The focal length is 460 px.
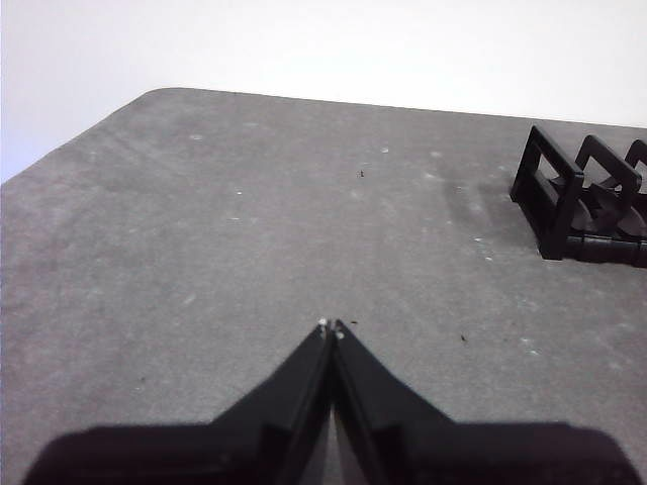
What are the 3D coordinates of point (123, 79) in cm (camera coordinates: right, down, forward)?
(-31.8, -25.1, 70.8)

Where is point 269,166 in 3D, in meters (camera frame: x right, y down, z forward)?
(-0.066, -0.083, 0.495)

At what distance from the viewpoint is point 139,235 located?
0.368 metres

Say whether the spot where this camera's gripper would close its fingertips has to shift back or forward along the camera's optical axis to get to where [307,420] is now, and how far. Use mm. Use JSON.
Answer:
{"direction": "back", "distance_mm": 43}

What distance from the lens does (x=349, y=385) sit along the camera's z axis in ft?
0.304

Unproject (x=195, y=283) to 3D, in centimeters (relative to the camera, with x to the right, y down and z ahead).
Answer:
(-9.5, 2.8, 32.2)

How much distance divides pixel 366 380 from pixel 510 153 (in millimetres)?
547

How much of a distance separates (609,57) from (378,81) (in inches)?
13.43

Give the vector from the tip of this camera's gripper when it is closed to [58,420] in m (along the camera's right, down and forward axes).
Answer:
(-0.135, 0.061, 0.096)

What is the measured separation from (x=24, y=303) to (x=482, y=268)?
322mm

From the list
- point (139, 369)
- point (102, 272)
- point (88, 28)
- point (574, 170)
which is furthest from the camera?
point (88, 28)

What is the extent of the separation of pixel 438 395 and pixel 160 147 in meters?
0.411

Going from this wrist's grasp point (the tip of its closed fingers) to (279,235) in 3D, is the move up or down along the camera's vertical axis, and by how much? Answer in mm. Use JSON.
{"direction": "up", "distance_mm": 33}

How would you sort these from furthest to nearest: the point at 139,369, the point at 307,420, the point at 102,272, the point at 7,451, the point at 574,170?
1. the point at 574,170
2. the point at 102,272
3. the point at 139,369
4. the point at 7,451
5. the point at 307,420

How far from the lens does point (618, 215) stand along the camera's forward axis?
1.247 ft

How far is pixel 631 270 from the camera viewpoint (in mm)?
372

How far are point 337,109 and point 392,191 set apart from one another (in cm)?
26.7

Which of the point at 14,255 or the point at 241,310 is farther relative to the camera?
the point at 14,255

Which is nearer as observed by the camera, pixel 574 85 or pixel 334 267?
pixel 334 267

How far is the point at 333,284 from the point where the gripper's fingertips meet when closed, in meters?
0.199

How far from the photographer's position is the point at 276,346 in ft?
0.915

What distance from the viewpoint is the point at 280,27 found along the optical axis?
66.8cm

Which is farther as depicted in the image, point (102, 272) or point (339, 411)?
point (102, 272)

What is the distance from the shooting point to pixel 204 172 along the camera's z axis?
47.2 cm

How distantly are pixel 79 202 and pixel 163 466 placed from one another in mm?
411

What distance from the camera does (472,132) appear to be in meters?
0.630

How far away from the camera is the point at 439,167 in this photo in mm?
523
